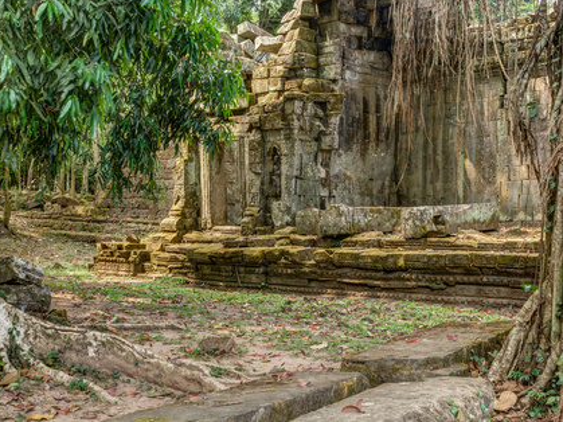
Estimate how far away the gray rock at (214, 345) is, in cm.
571.1
